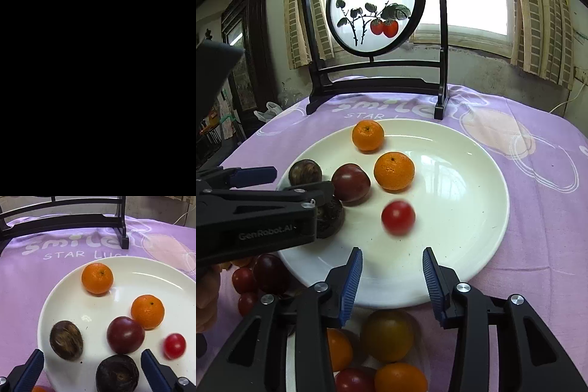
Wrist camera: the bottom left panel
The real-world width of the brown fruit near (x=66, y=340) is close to 3.7 centimeters.
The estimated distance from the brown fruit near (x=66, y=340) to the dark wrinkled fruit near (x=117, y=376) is 6.4 centimeters.
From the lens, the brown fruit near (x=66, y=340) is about 15.0 centimeters away.
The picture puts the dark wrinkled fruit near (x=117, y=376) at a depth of 12.8 centimeters.
